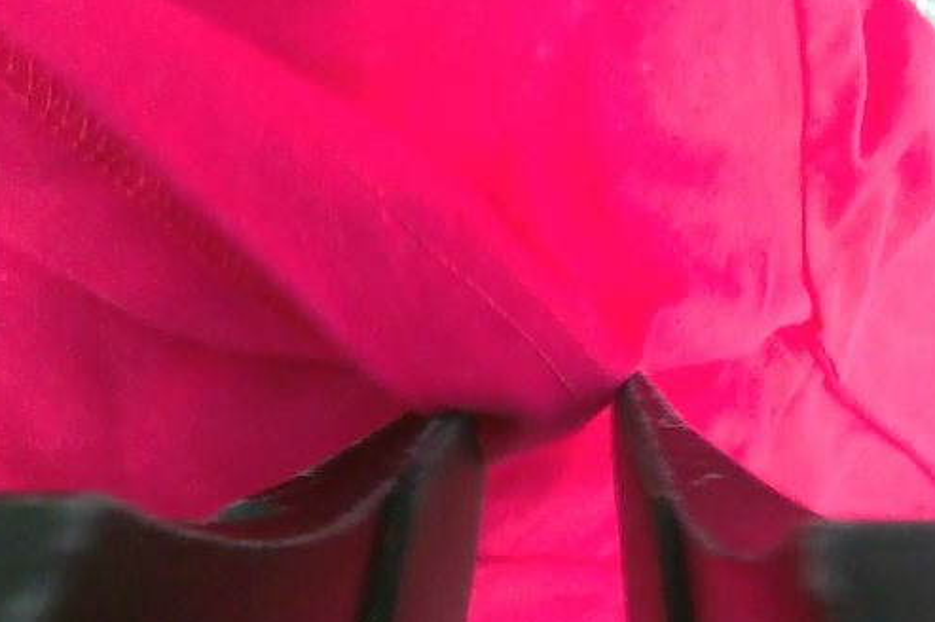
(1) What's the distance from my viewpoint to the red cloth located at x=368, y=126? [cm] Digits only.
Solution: 12.6
